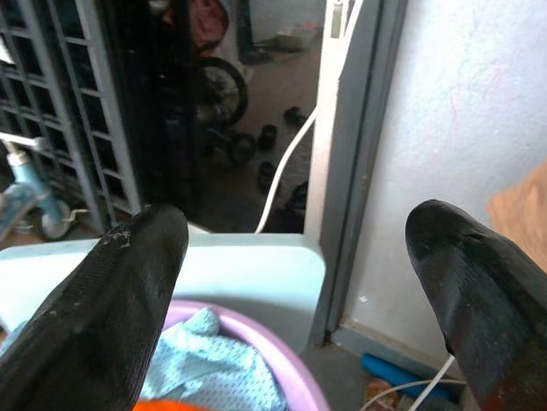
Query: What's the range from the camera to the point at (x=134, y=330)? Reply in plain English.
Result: The camera is 6.9 cm from the point at (x=134, y=330).
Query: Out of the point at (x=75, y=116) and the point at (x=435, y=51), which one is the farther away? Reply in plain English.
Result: It would be the point at (x=75, y=116).
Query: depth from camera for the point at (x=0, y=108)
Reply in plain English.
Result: Maybe 125.6 cm.
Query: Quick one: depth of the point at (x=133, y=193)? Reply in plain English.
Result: The depth is 112.7 cm.
